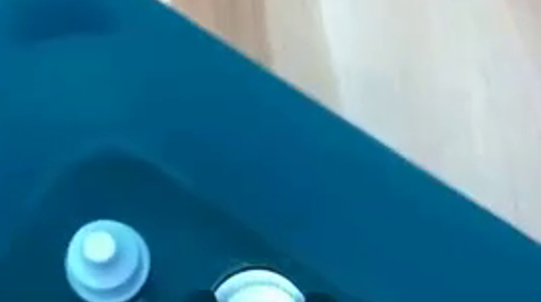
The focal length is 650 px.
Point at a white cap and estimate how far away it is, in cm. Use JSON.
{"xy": [107, 253], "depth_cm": 12.3}
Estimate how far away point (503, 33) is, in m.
0.194
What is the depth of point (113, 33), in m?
0.131
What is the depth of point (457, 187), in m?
0.181
